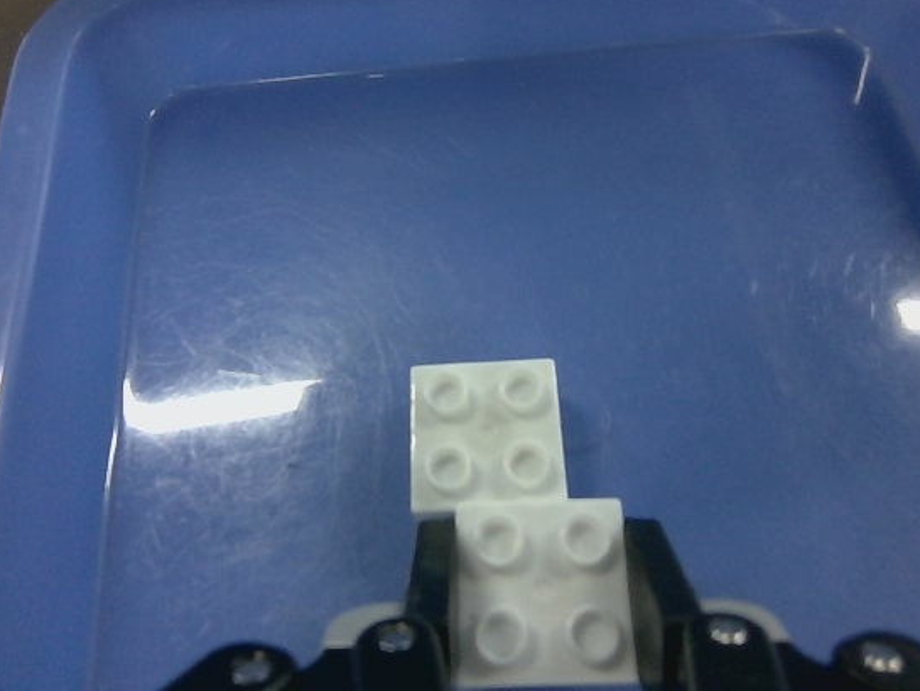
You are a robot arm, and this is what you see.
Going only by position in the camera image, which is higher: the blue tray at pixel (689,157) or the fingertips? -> In the camera image, the blue tray at pixel (689,157) appears higher than the fingertips.
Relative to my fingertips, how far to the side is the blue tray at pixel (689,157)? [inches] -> Looks like 1.8 in right.
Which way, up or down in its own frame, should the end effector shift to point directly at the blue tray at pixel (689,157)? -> The gripper should go up.
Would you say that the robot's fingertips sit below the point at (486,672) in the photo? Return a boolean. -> False.
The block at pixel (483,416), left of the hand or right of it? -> Left, as far as I can tell.
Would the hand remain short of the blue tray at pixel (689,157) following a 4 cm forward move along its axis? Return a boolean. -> true
